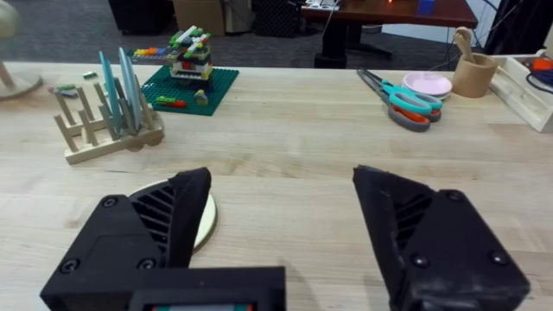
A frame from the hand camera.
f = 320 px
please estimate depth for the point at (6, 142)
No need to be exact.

Around 461 mm.

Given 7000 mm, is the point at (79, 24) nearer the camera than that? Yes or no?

Yes.

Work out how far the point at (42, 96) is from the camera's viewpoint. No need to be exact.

Around 561 mm.

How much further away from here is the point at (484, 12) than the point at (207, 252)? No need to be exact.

Around 2336 mm.

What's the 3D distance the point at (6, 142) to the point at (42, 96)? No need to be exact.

Around 132 mm.

